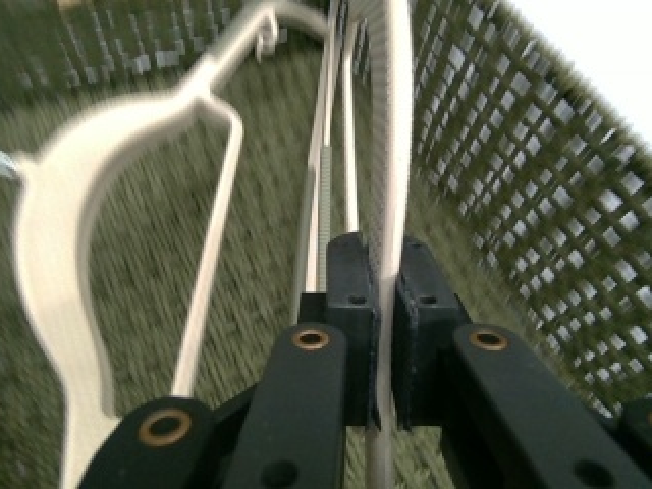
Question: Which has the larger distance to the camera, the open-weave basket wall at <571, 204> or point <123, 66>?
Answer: Point <123, 66>

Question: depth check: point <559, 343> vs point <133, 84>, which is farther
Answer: Point <133, 84>

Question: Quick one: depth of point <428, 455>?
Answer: 8.2 in

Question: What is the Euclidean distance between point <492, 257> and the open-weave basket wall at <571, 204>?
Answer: 2.6 in

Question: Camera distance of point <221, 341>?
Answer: 8.6 in

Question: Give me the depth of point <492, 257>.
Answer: 10.1 in

